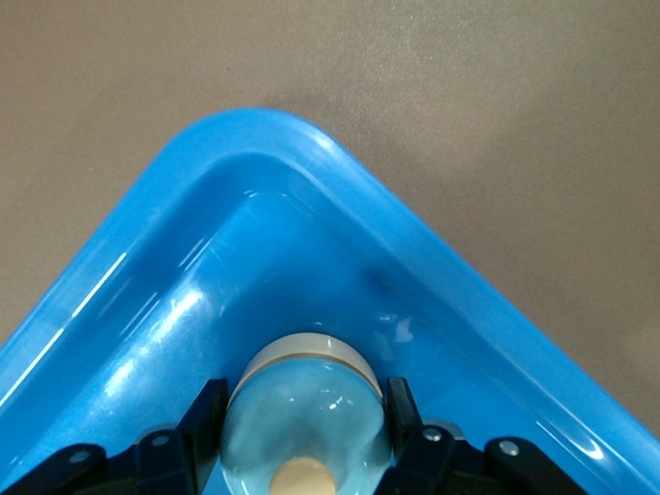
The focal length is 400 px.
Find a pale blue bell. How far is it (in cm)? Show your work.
Pixel: (309, 423)
Endpoints: (226, 414), (384, 414)
Size in the image = 384 - 226 = 158 px
Real size ≈ 5.1 cm
Distance from the camera = focal length * real size / size in the image = 400 * 5.1 / 158 = 12.9 cm
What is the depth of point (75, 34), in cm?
13.8
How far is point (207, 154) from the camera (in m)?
0.10
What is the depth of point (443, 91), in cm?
14.1
